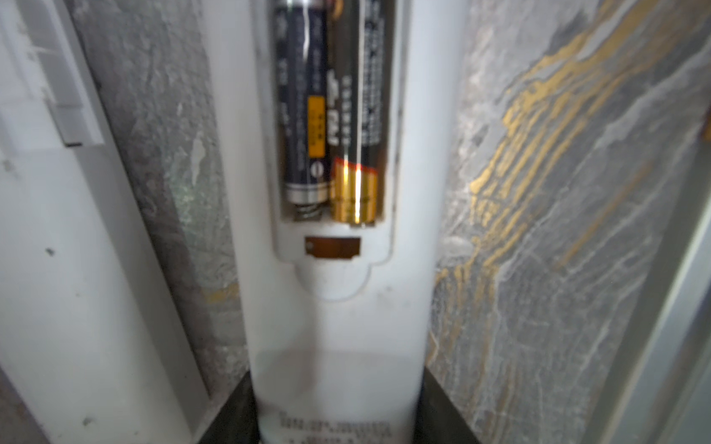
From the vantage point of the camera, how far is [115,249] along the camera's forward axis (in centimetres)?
6.9

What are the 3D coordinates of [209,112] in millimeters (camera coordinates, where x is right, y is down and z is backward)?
(-38, -26, -70)

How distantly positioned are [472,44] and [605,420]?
0.122 m

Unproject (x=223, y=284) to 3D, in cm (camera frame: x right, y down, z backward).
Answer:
(-4.2, 1.8, -8.6)

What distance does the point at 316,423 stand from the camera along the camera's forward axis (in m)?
0.076

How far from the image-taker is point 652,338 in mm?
92

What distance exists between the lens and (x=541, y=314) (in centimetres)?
8.9

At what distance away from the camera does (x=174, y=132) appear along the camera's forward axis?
0.072 m

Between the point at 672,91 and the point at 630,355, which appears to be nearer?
the point at 672,91

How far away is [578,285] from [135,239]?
125mm

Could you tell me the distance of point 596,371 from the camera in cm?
9.6

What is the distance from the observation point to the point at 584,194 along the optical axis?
7.7 cm

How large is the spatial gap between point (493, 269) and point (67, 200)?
0.110 m

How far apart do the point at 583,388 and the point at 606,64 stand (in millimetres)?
91

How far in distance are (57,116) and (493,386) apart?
0.462ft

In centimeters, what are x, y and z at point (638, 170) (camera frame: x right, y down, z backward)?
(6.9, -1.2, -7.6)

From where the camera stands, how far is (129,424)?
0.082 metres

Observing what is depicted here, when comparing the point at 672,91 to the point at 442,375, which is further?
the point at 442,375

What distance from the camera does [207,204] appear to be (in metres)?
0.078

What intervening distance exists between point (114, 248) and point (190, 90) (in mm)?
42

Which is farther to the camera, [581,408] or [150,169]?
[581,408]
